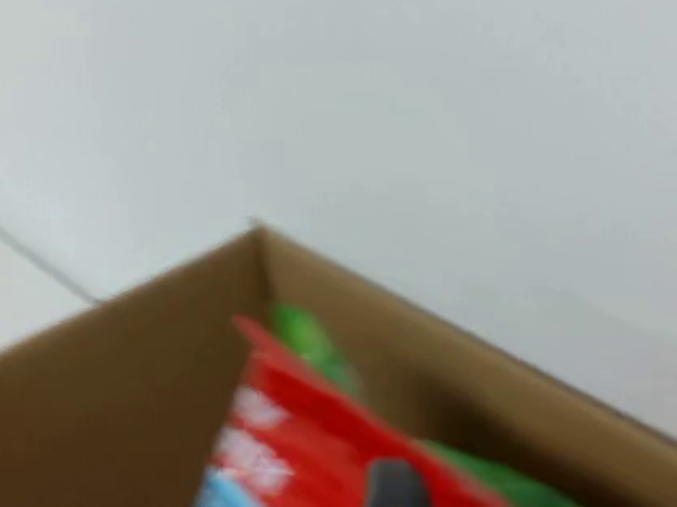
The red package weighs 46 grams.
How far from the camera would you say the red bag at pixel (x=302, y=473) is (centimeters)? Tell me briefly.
Around 21.0 cm.
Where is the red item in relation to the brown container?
The red item is in the brown container.
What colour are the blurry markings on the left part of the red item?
The blurry markings there are white, with a light blue patch below them.
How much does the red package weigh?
The red package weighs 46 grams.
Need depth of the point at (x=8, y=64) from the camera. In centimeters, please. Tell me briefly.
About 57.0 cm from the camera.
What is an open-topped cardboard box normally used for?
It is normally used for holding, storing or carrying things.
